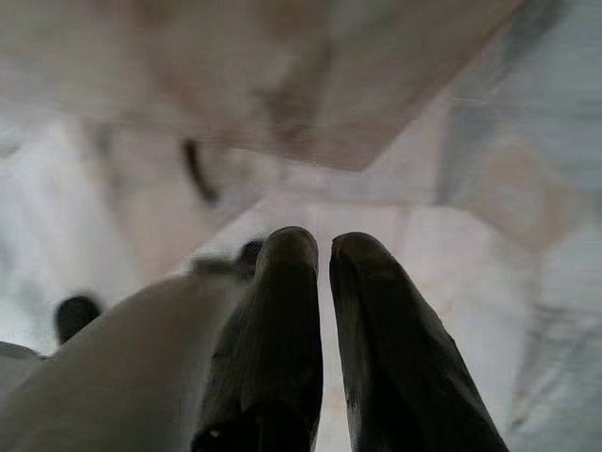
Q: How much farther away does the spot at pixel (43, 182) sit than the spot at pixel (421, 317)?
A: About 21.7 inches.
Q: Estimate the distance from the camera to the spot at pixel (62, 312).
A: About 24.1 inches.
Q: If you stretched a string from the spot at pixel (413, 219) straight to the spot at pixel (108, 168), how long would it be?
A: About 20.2 inches.
